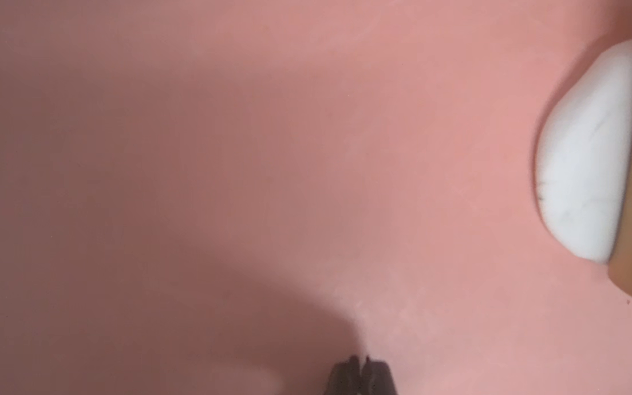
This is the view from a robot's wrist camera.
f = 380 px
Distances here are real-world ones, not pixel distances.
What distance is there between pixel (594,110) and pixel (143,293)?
Just about 123 millimetres.

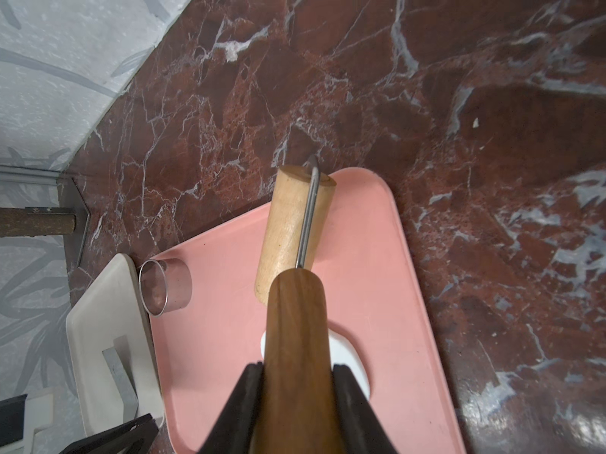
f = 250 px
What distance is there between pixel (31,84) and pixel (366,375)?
Just about 660 millimetres.

